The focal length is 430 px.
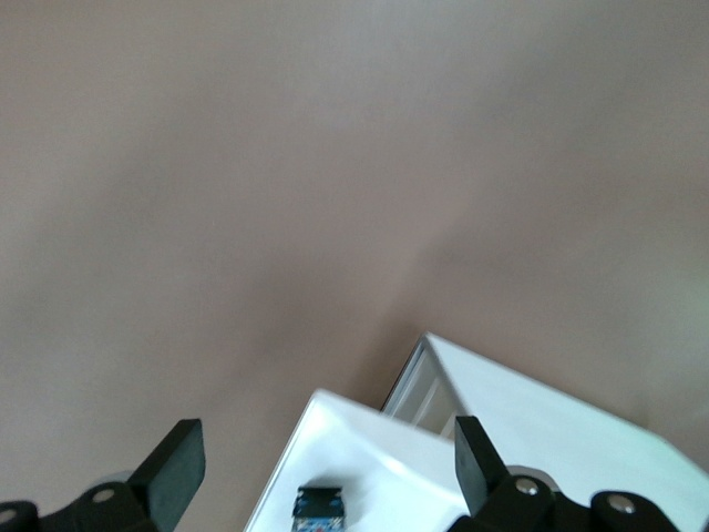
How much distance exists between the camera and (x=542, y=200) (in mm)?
480

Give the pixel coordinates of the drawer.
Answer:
(365, 456)

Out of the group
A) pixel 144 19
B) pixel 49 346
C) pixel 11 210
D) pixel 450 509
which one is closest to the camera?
pixel 450 509

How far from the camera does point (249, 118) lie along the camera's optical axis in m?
0.444

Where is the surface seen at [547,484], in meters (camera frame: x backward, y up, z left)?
(-0.105, -0.054, -0.047)

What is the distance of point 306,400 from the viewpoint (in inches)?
20.81

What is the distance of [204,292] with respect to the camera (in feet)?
1.596

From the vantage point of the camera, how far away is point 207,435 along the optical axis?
53.1 cm

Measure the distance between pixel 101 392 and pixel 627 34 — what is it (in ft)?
2.332

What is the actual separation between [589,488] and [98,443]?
0.542 m

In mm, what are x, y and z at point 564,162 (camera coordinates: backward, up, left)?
(-471, 116, -229)

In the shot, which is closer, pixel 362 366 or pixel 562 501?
pixel 562 501

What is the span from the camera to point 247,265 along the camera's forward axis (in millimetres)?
482

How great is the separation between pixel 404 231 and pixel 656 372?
14.96 inches

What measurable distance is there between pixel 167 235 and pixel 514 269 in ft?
1.294

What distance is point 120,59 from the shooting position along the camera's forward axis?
16.67 inches

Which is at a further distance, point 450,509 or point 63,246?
point 63,246

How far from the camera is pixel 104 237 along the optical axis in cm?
46.6
